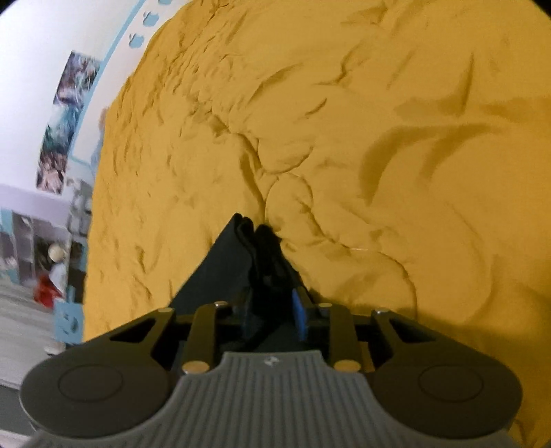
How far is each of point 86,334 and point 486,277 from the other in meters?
1.280

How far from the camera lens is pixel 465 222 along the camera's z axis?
0.104 meters

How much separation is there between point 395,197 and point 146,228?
52.9 cm

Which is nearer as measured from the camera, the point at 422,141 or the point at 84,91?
the point at 422,141

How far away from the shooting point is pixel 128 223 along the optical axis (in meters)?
0.705

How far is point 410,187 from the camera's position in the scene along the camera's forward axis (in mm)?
134

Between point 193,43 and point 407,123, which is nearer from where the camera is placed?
point 407,123

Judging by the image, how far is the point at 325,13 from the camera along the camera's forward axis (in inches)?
9.59

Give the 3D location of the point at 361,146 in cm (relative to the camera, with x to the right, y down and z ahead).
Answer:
(6.0, -5.8, 16.5)

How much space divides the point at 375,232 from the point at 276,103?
19.3 cm

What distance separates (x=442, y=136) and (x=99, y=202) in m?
1.441

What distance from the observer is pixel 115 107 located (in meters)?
1.186

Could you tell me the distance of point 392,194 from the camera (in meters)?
0.143

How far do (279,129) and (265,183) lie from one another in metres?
0.059

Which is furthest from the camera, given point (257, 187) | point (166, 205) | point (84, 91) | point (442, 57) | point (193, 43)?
point (84, 91)

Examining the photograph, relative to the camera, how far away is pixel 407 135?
5.49 inches

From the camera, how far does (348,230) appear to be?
16.2 cm

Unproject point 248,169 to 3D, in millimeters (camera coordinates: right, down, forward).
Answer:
(-27, -65, 270)

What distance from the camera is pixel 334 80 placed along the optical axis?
203 mm

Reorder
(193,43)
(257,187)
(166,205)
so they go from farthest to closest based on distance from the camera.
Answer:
(193,43) > (166,205) > (257,187)

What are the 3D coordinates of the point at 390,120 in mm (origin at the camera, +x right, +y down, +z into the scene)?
(77, -74, 149)

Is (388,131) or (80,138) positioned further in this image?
(80,138)

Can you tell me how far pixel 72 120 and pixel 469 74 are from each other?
87.90 inches
